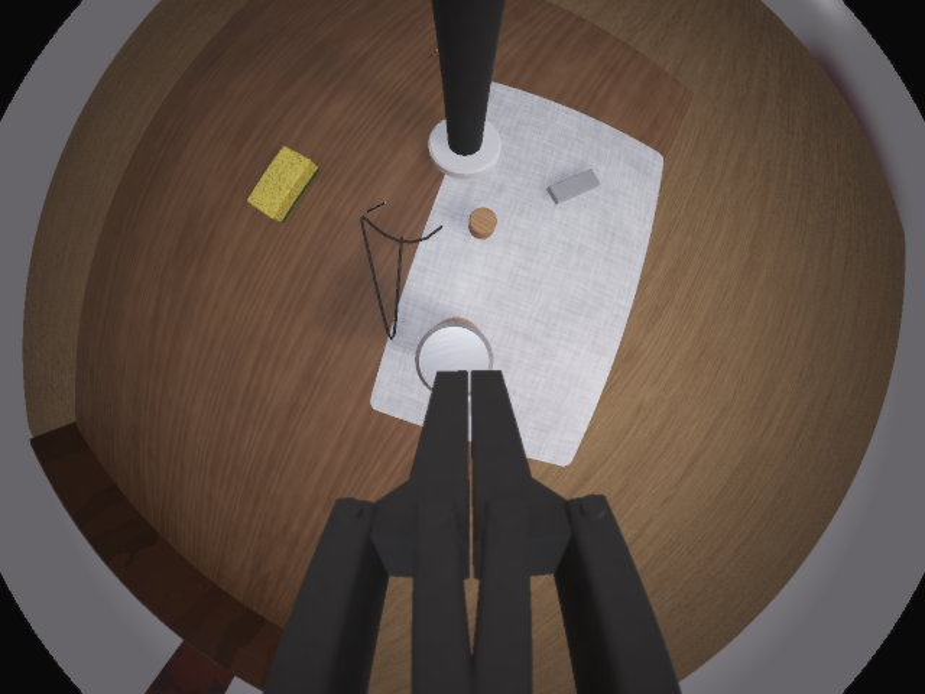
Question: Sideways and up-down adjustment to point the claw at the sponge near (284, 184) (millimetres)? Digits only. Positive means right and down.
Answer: -232, -108

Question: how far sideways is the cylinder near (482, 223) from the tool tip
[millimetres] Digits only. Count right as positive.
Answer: 16

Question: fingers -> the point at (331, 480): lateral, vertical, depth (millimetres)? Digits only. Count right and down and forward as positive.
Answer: -194, 290, 206

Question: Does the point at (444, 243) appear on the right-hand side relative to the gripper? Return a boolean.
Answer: false

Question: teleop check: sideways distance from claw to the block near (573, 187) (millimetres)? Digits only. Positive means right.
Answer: 132

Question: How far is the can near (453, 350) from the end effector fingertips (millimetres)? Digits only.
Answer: 163

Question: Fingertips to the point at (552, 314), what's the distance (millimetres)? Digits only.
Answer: 306

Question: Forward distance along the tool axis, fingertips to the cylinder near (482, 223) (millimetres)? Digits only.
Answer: 279

